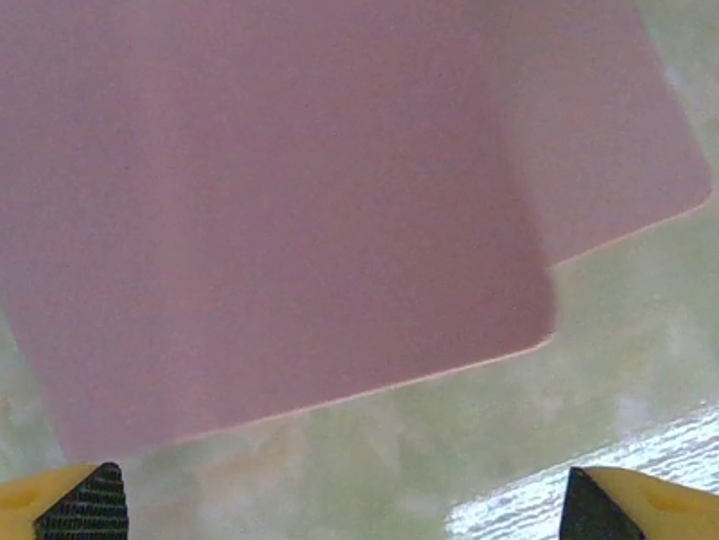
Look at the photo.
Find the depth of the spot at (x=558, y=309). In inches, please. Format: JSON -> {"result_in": 9.4}
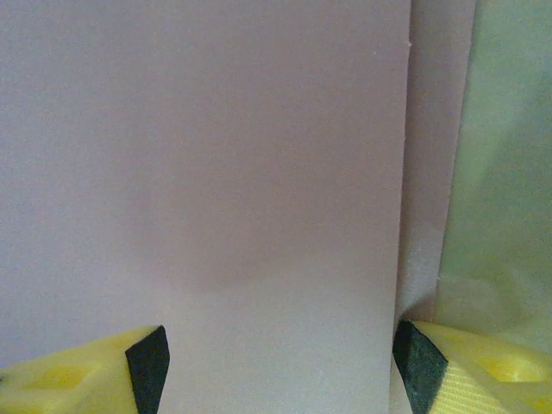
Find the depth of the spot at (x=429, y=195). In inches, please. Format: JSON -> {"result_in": 2.9}
